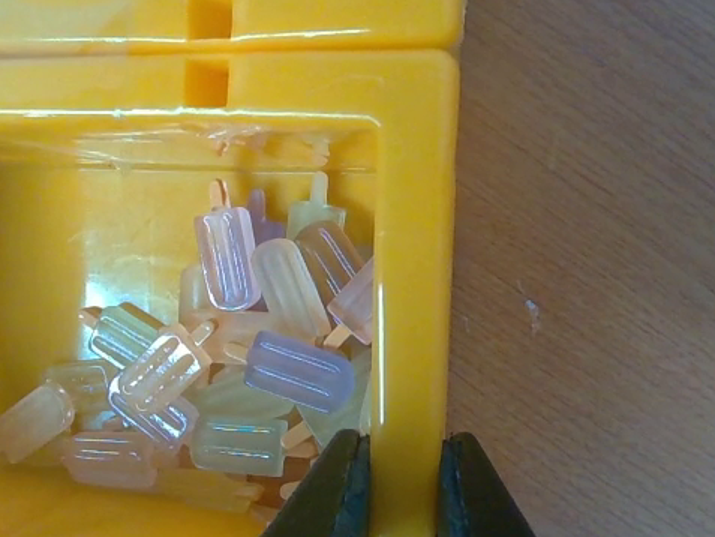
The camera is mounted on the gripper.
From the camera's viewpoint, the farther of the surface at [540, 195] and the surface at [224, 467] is the surface at [224, 467].
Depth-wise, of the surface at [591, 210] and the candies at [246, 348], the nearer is the surface at [591, 210].
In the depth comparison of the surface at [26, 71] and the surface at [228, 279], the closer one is the surface at [26, 71].
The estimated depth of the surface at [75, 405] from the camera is 19 centimetres.
